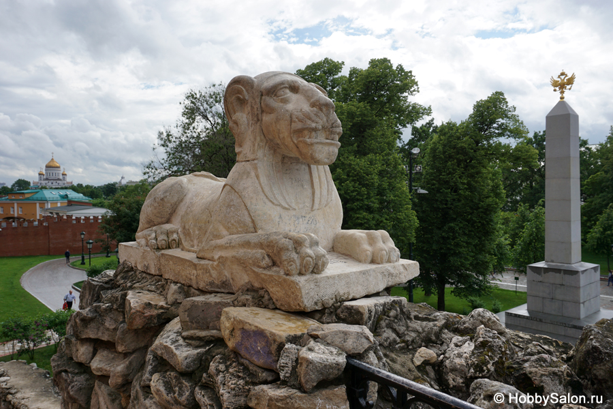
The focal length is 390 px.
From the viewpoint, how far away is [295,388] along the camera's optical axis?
215cm

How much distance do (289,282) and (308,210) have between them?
928 mm

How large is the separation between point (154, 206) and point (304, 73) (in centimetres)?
1397

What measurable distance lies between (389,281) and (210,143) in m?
14.6

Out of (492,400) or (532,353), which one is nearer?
(492,400)

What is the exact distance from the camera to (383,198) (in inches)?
530

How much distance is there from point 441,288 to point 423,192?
152 inches

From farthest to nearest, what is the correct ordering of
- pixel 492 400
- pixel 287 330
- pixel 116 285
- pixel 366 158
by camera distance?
pixel 366 158 > pixel 116 285 > pixel 287 330 > pixel 492 400

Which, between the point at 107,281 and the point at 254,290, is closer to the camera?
the point at 254,290

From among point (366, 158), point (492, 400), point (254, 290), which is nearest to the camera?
point (492, 400)

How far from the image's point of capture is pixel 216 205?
12.0 ft

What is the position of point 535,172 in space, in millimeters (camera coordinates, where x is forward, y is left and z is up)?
(31062, -18069, 2551)

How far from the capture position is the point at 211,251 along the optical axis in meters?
3.39

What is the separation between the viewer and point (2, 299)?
56.4ft

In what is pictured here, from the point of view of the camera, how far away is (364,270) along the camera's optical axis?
3.06 metres

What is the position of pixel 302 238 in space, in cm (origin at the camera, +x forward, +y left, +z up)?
(280, 3, -24)

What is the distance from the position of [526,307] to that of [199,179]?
10789mm

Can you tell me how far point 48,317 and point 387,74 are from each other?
14.1m

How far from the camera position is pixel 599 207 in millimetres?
25375

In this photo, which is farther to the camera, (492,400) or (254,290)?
(254,290)

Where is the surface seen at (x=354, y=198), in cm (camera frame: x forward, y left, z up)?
(1271, -155, 21)

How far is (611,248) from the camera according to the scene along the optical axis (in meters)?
20.4

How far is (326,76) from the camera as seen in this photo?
1738 centimetres
